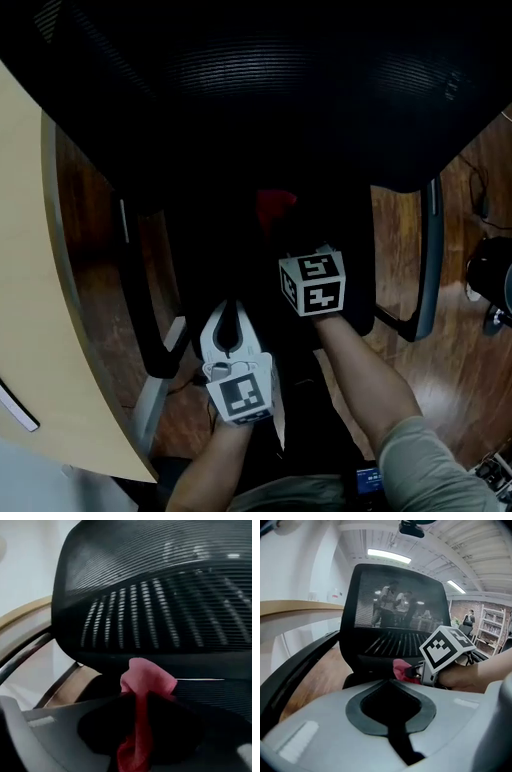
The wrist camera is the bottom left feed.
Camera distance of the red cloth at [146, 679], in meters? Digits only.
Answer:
0.111
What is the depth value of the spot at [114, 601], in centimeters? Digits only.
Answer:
13.9
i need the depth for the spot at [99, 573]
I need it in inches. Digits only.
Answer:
5.3
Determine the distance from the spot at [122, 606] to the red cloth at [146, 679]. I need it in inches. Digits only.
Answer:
4.3
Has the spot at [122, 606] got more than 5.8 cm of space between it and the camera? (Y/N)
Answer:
Y
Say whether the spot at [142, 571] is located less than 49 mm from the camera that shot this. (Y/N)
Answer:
N
